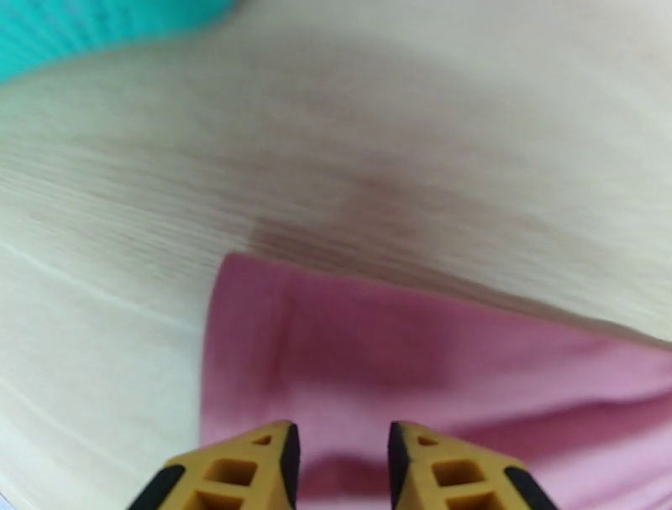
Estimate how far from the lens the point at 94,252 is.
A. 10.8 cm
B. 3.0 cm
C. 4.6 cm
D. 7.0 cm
A
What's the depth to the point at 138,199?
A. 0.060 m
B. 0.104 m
B
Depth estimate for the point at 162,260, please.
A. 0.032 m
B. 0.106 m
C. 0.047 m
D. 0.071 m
B
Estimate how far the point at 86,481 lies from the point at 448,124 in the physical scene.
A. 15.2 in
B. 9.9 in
B
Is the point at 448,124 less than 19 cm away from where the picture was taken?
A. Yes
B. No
A
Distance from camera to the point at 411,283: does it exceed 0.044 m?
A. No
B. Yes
B
